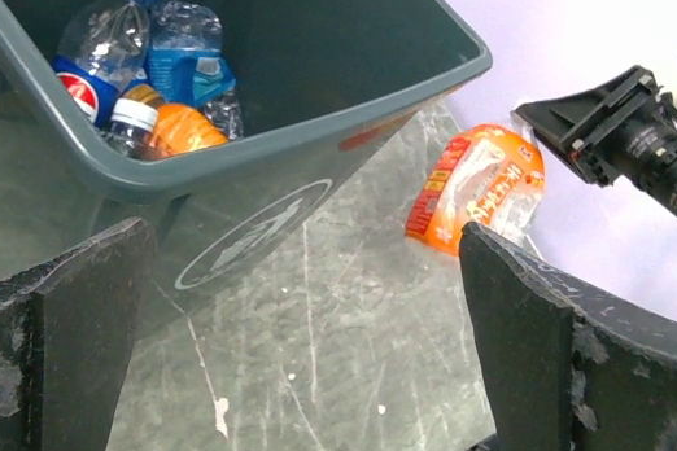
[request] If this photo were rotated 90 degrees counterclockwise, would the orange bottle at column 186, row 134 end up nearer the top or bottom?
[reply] bottom
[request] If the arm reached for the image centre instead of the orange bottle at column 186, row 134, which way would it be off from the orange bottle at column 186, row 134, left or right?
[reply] right
